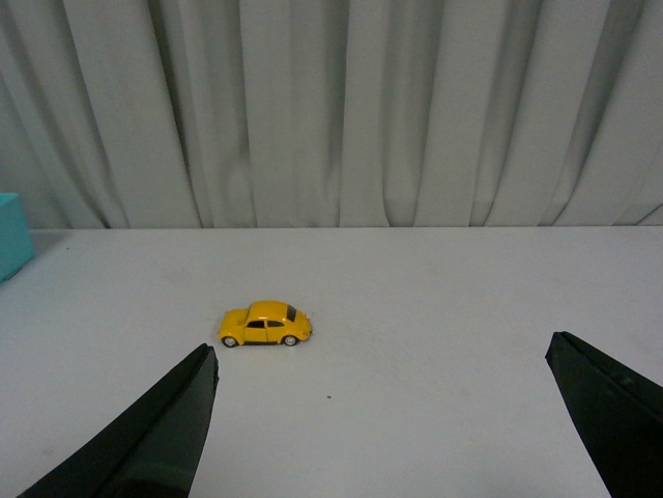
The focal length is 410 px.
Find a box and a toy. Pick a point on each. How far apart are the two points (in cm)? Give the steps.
Box: pixel (17, 251), depth ≈ 57.1 cm
Toy: pixel (270, 322), depth ≈ 41.6 cm
Gap in the image plane ≈ 38.6 cm
Depth gap = 57.1 − 41.6 = 15.5 cm
Straight-line distance = √(gap in the image plane² + depth gap²) = √(38.6² + 15.5²) = 41.6 cm
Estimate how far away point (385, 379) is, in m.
0.396
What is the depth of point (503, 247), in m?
0.617
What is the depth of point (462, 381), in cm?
39.3
